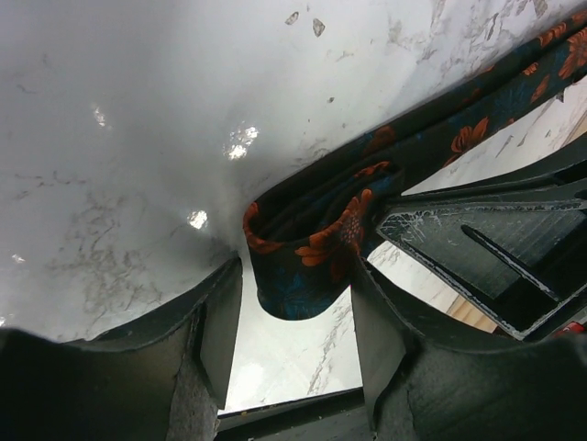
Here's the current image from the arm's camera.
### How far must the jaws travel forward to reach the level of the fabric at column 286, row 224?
0.9 cm

